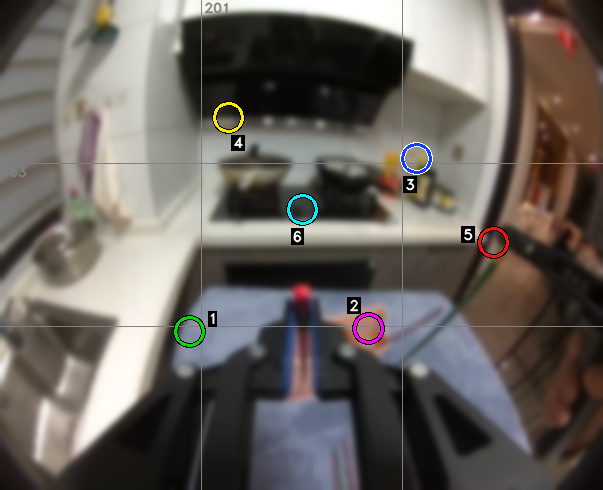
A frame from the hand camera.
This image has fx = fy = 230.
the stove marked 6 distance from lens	96 centimetres
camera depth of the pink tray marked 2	39 centimetres
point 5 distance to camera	180 centimetres
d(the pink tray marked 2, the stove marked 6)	66 centimetres
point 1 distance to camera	46 centimetres
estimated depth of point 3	119 centimetres
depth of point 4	98 centimetres
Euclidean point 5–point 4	257 centimetres
